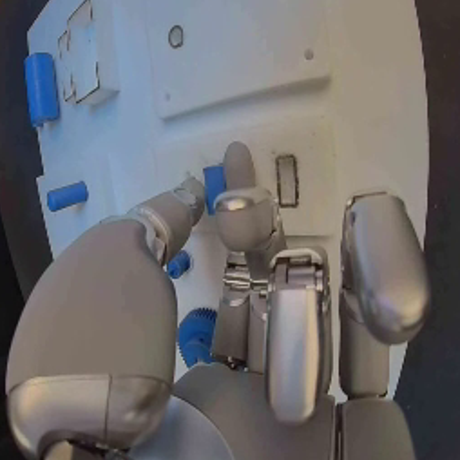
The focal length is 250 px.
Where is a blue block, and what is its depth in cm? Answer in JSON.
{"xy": [42, 96], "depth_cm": 22.5}
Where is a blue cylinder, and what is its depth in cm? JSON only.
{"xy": [69, 196], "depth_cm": 21.3}
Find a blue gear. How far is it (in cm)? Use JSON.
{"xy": [196, 332], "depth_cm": 19.1}
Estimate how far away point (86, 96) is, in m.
0.188
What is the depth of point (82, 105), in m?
0.223
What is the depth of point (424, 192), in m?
0.102
